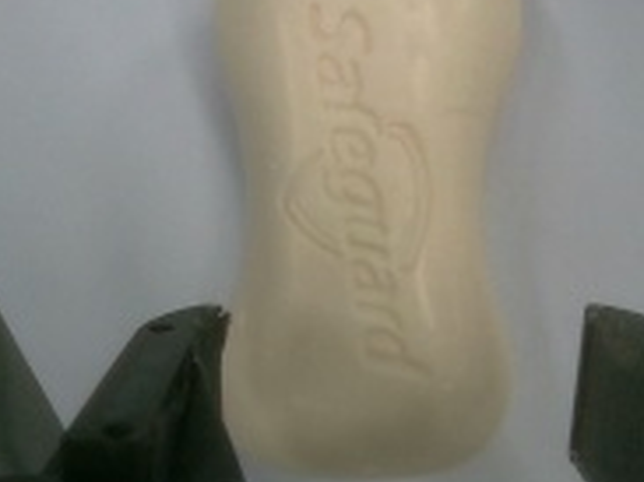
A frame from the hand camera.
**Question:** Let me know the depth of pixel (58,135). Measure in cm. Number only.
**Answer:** 15.5

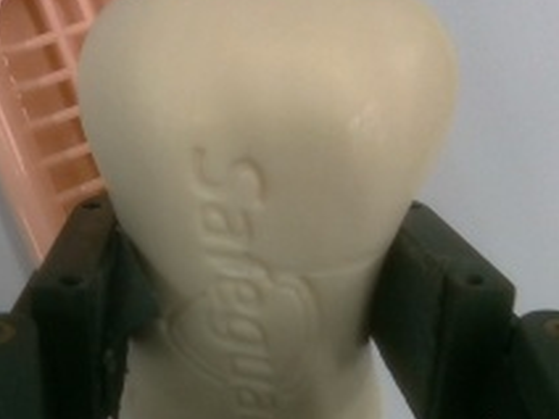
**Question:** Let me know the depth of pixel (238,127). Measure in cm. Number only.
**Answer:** 7.0

